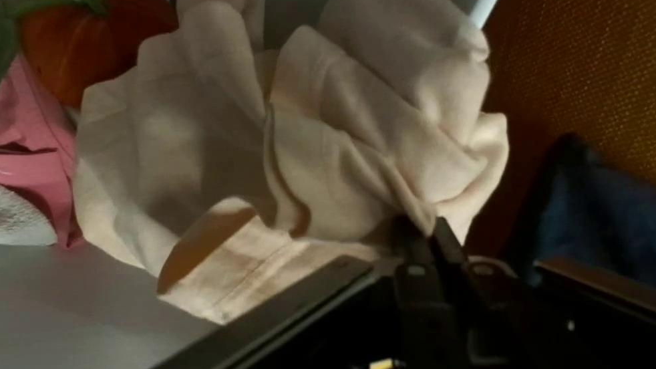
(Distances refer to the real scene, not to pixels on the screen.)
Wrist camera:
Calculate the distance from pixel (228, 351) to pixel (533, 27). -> ~46.9 centimetres
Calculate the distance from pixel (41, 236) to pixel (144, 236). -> ~16.4 centimetres
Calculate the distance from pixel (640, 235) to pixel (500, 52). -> ~23.5 centimetres
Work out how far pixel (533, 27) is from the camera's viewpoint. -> Approximately 46.9 centimetres.
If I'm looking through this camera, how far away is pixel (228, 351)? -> 9.5 centimetres, roughly.
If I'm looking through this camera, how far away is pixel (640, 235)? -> It's about 36.9 centimetres away.
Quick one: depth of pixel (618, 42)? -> The depth is 39.9 centimetres.
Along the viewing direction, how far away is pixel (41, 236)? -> Depth: 31.5 centimetres.
